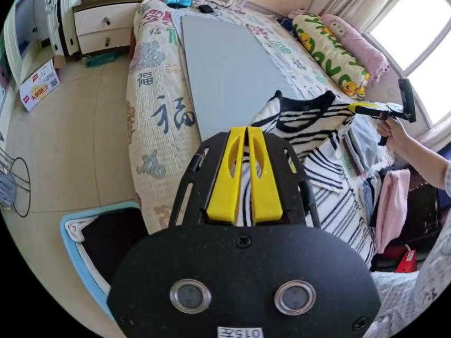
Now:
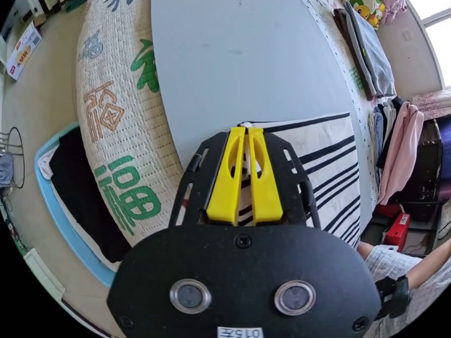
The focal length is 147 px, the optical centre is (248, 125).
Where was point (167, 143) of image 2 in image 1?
hidden
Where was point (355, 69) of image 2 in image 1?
[345, 153]
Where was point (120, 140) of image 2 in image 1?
hidden
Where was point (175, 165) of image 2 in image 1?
hidden
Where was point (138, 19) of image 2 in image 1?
[190, 147]
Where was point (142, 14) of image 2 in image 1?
[193, 143]
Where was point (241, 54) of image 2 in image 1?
hidden
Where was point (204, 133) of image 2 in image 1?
hidden
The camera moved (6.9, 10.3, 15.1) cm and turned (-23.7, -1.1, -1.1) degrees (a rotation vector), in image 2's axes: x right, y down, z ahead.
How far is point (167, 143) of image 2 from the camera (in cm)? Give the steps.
Same point in image 1: hidden, so can't triangulate
Estimated depth ≈ 17.6 cm
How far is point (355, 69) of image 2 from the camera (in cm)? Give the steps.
Same point in image 1: (345, 153)
Lens distortion: too large to triangulate
Estimated depth ≈ 45.0 cm
